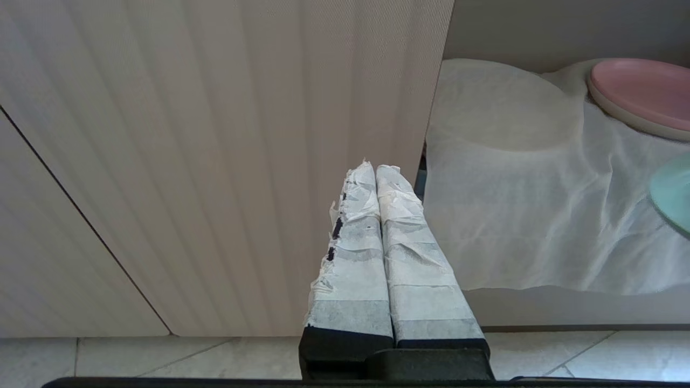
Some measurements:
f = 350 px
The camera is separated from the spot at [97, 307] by 61.1 cm.
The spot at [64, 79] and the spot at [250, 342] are 59.0 cm apart.
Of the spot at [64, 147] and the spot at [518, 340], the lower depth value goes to the spot at [64, 147].
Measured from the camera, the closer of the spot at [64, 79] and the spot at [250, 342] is the spot at [64, 79].
